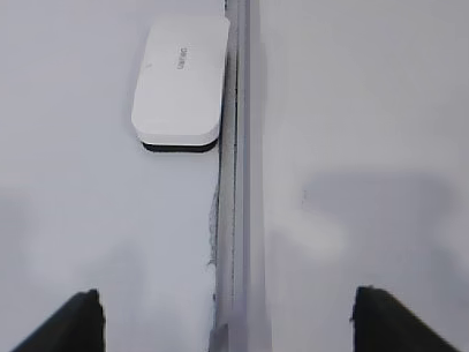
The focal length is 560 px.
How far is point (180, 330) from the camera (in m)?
0.320
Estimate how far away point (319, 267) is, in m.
0.351
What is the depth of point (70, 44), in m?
0.481
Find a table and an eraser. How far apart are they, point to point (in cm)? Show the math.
Table: pixel (413, 125), depth ≈ 42.0 cm
Eraser: pixel (181, 81), depth ≈ 40.2 cm
Difference across the image ≈ 17.2 cm
Depth difference = 42.0 - 40.2 = 1.8 cm
Straight-line distance = √(difference across the image² + depth difference²) = √(17.2² + 1.8²) = 17.3 cm
